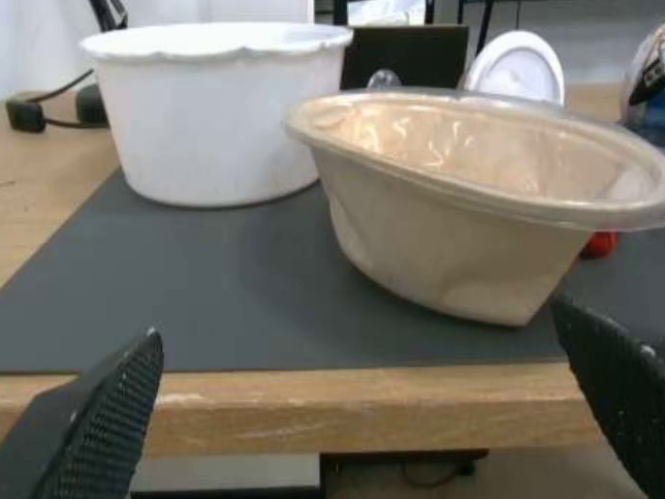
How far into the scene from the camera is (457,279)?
228mm

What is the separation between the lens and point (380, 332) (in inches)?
9.59

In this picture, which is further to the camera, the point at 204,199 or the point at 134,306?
the point at 204,199

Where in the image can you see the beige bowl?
[480,195]

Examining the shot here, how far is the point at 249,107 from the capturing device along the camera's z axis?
34.2 cm

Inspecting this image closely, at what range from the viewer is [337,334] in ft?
0.79

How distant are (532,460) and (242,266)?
1203 mm

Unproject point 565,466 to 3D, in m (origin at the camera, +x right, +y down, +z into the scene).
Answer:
(0.621, 0.435, 1.256)

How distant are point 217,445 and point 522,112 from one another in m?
0.24

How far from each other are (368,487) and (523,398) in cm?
104.6

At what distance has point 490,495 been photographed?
1.17 meters

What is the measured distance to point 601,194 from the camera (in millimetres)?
241

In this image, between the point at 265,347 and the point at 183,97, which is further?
the point at 183,97

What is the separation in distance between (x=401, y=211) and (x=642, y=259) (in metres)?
0.19

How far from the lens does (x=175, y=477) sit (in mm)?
1066

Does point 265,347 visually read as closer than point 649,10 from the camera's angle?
Yes

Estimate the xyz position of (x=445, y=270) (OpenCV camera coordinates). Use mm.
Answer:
(54, 8, 227)

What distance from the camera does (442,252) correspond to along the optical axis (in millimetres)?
221
